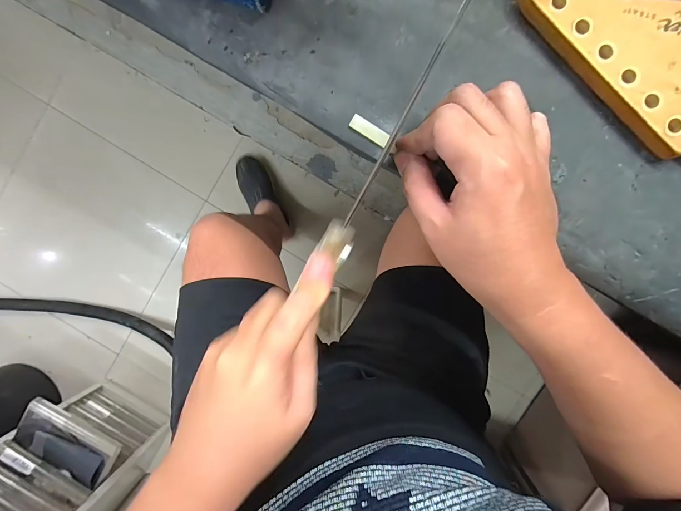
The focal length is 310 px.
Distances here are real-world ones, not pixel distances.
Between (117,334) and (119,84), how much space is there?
0.826 m

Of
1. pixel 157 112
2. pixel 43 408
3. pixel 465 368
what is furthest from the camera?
pixel 157 112

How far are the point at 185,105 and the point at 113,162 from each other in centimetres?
30.5

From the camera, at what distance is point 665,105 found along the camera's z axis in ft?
0.732

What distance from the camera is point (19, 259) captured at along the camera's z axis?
3.439 ft

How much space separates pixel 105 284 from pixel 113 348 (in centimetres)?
22.3

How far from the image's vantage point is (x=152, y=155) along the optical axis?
3.373ft

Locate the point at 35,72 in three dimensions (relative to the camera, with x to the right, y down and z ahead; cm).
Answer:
(-99.0, -59.4, 102.2)

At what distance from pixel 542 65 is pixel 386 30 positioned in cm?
12.2

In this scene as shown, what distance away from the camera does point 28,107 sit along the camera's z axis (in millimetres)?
1025

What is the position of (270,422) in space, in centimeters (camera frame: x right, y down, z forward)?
(-4.4, 10.6, 19.9)

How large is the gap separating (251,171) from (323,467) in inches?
33.03

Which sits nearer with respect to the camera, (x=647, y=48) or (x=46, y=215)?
(x=647, y=48)

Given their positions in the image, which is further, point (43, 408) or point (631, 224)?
point (43, 408)

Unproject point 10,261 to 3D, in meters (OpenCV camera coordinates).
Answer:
(-1.092, 0.019, 1.041)

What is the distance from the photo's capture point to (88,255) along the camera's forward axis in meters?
1.088

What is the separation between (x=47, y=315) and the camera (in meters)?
1.060

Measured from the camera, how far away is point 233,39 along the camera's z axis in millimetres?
249

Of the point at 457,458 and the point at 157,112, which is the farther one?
the point at 157,112

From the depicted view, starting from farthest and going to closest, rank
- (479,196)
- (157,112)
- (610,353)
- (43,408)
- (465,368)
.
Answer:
(157,112), (43,408), (465,368), (610,353), (479,196)

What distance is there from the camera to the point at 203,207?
3.322ft

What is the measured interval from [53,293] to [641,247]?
148.4 cm

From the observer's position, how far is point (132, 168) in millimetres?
1037
